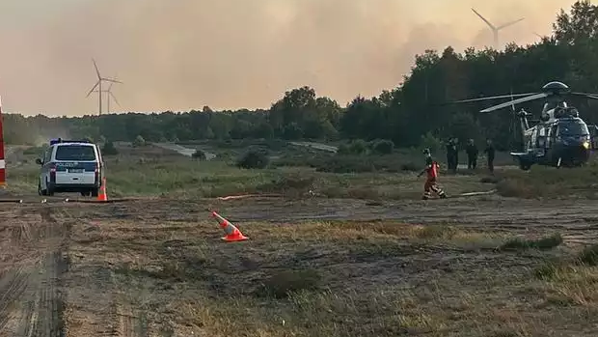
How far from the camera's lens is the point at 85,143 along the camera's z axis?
34.5 meters

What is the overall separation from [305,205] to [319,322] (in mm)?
19203

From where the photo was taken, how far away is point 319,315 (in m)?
12.4

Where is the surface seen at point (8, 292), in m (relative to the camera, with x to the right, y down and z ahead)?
(-3.76, 1.60, 13.42)

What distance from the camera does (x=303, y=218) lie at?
25909 mm

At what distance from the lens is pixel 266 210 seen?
29230mm

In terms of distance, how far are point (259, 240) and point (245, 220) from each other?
5980 mm

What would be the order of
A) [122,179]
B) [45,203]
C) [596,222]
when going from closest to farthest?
[596,222]
[45,203]
[122,179]

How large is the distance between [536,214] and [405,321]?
14.7 m

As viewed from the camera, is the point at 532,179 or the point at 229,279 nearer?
the point at 229,279

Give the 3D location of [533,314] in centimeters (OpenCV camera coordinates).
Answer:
(257, 159, 1139)

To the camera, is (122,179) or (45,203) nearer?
(45,203)

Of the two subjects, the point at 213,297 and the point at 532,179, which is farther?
the point at 532,179

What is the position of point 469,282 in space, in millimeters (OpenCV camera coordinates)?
(2256, 1506, 13773)

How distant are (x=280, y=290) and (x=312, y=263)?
248 cm

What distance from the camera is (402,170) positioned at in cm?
5692

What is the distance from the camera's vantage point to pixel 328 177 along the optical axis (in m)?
51.3

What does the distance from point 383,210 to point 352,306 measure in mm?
15557

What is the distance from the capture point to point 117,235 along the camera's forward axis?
21138 mm

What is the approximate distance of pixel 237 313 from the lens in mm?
12608

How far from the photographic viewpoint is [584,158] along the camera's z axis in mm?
45335

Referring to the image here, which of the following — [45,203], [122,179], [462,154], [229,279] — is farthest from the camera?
[462,154]

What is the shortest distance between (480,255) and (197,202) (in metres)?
16.6
